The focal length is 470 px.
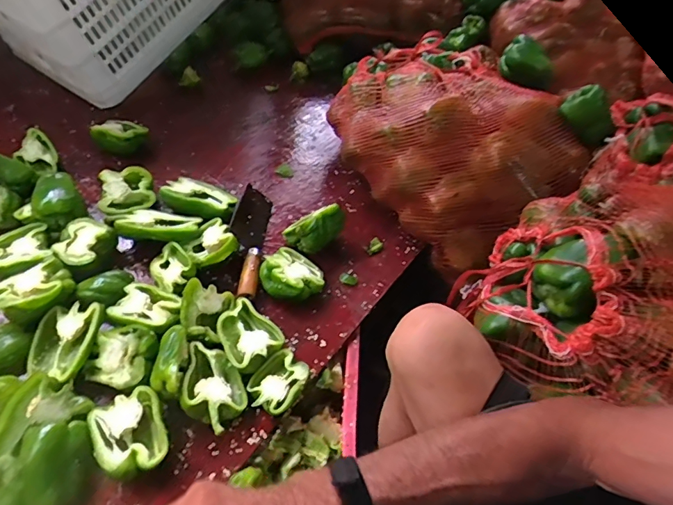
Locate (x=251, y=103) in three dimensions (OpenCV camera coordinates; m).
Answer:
(-0.185, -0.322, 1.011)

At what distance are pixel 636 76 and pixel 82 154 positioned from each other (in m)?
1.329

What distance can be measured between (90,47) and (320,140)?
448 mm

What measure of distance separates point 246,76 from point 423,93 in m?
0.477

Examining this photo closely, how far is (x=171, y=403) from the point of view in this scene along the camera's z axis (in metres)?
0.580

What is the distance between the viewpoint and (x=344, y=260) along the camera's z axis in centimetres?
76.7

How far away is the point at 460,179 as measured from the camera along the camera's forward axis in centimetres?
72.3

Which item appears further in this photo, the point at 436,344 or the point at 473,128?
the point at 473,128

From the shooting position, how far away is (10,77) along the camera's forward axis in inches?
39.53

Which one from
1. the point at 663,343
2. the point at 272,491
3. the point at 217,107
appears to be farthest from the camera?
the point at 217,107

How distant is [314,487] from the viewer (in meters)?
0.359

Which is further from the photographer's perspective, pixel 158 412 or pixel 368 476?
pixel 158 412

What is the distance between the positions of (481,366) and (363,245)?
0.374 m

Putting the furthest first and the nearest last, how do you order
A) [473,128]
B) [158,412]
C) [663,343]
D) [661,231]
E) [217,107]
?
[217,107] → [473,128] → [158,412] → [661,231] → [663,343]

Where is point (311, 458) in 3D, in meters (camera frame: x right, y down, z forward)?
(-0.031, 0.255, 0.576)

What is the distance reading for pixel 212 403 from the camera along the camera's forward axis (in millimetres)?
558

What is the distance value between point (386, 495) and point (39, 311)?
51.0 centimetres

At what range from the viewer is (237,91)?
3.306ft

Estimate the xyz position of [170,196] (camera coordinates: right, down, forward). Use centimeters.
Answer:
(-26.7, -9.0, 75.0)

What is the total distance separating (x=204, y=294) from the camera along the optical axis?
643mm

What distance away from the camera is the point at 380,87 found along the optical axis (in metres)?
0.783

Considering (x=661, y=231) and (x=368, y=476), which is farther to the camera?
(x=661, y=231)

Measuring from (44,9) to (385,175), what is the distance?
0.614m
